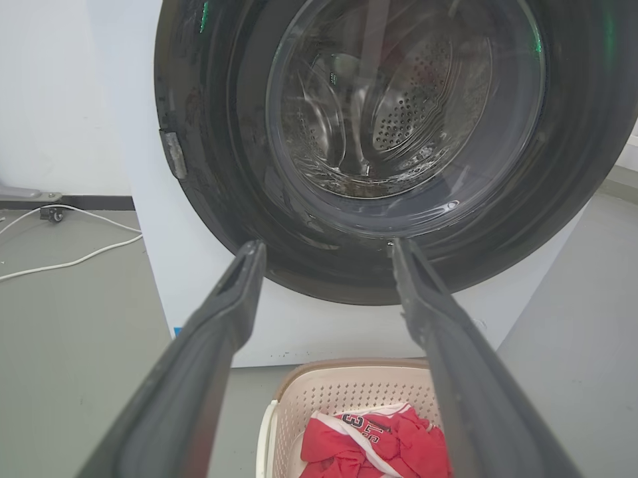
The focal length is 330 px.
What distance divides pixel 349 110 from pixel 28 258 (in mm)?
959

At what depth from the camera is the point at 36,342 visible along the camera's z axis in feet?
2.207

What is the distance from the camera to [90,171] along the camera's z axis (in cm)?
99.4

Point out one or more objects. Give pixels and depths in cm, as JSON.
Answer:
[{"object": "basket", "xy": [345, 392], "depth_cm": 52.3}]

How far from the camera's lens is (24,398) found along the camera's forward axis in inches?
22.92

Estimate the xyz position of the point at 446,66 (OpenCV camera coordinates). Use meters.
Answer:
(0.150, -0.203, 0.366)

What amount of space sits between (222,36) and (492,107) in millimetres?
314

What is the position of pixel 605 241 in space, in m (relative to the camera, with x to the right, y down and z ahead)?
(1.000, 0.012, 1.060)

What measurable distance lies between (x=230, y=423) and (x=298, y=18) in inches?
23.45

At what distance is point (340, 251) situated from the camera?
1.451ft

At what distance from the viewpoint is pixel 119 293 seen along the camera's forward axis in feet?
2.599

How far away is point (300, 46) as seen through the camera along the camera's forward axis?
1.070 ft

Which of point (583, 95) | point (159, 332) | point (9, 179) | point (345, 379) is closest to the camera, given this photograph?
point (583, 95)

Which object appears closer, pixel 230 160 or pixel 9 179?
pixel 230 160

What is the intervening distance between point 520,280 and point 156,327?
722 mm

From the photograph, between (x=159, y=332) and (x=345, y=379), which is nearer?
(x=345, y=379)

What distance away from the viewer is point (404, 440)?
457 mm

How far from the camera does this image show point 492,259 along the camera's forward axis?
43.8 centimetres
